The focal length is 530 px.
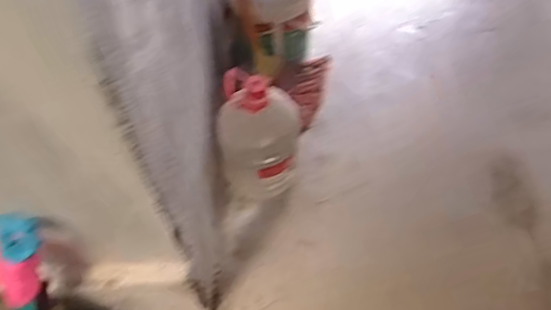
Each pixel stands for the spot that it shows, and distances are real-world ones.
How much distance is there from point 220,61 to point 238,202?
50.5 centimetres

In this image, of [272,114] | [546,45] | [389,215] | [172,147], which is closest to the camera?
[172,147]

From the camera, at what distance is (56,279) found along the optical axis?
1.178m

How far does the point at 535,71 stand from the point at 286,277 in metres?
1.421

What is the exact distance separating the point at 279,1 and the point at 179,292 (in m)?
1.029

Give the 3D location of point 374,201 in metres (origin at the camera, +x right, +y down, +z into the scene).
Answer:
(0.306, 0.146, 1.659)

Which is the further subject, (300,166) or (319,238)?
(300,166)

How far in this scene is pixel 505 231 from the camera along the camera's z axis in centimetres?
160.0

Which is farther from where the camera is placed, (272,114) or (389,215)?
(389,215)

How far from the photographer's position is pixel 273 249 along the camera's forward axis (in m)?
1.547

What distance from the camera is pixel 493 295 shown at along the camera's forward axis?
1472 millimetres

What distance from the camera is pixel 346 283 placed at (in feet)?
4.798

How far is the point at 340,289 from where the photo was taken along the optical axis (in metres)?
1.449

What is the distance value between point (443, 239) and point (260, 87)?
0.712 metres

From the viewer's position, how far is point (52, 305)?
3.869 feet

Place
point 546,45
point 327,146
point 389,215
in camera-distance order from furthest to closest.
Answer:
1. point 546,45
2. point 327,146
3. point 389,215

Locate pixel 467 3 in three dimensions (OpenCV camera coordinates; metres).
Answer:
(0.798, -0.627, 2.280)

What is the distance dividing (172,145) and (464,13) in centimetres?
162.3

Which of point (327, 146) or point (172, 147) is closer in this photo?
point (172, 147)

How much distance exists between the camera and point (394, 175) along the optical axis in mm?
1720

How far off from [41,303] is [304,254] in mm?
697

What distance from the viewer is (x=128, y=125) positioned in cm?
82.3

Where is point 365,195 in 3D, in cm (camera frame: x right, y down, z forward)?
(28.2, 12.7, 167.0)
